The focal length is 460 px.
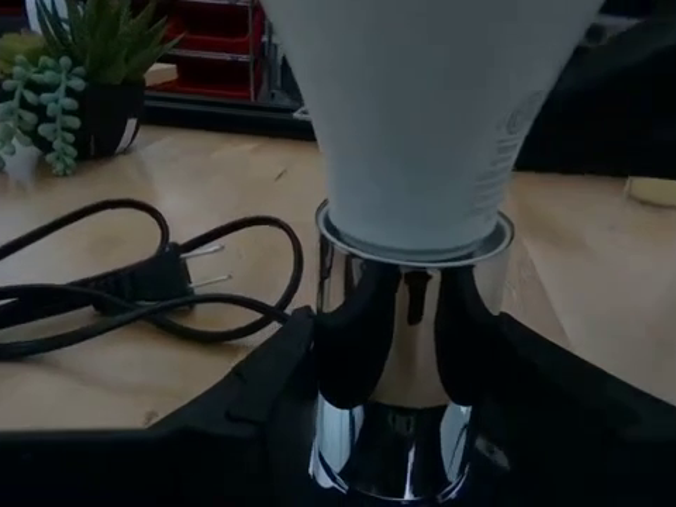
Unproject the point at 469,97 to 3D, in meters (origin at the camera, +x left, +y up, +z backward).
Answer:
(-0.018, 0.021, -0.062)

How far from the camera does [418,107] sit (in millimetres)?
63

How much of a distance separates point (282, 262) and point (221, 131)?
27.3 cm

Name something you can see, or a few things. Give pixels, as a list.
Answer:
- black cord (93, 288)

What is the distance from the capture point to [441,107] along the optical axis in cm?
6.3

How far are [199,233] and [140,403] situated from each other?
12.1 centimetres

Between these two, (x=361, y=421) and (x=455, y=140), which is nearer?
(x=455, y=140)

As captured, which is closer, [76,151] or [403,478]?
[403,478]

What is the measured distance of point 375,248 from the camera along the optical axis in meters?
0.080

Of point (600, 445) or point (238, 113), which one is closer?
point (600, 445)

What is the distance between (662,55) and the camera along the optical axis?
0.316 feet

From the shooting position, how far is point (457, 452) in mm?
98

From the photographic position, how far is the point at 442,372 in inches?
3.44

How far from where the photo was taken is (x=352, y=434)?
9.7 centimetres

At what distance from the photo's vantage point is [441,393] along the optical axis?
90mm

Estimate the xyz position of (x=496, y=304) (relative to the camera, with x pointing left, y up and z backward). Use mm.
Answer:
(-31, -10, -87)

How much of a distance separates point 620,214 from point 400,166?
301 mm

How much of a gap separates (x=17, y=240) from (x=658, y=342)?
28.2cm
